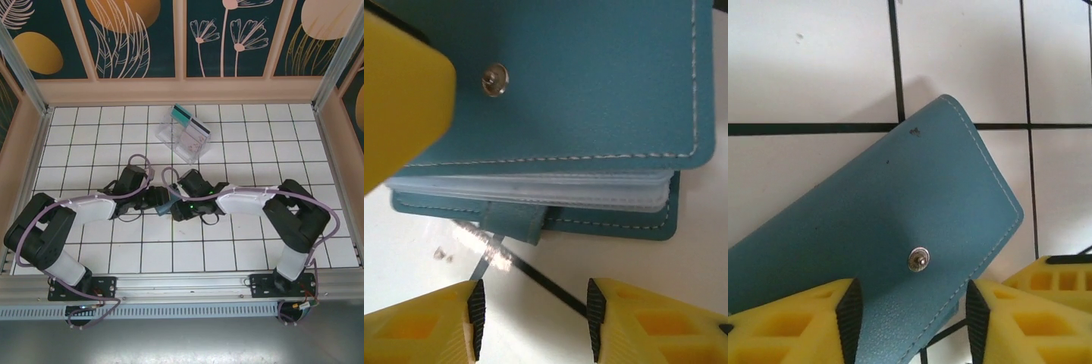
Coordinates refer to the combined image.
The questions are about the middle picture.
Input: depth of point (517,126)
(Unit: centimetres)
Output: 7.7 centimetres.
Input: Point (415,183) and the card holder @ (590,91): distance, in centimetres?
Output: 6.5 centimetres.
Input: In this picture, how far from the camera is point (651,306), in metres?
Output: 0.072 metres.
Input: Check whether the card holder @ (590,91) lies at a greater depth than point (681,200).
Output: Nope.
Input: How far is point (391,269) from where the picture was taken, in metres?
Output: 0.124 metres.
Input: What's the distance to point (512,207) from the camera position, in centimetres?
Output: 9.4 centimetres.
